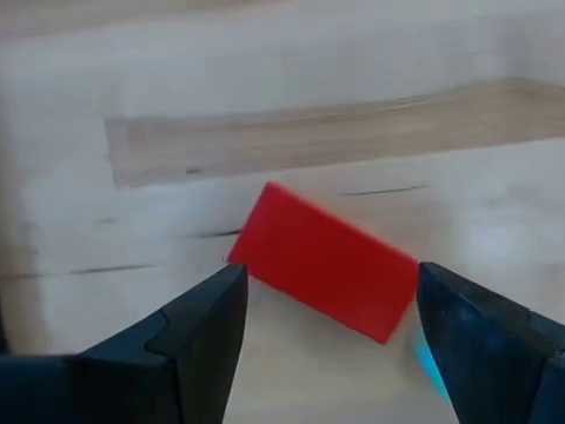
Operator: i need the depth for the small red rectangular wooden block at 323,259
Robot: 12 centimeters
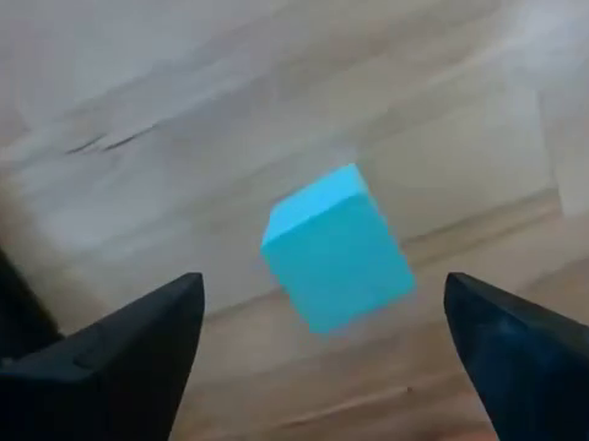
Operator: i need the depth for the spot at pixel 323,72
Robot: 11 centimeters
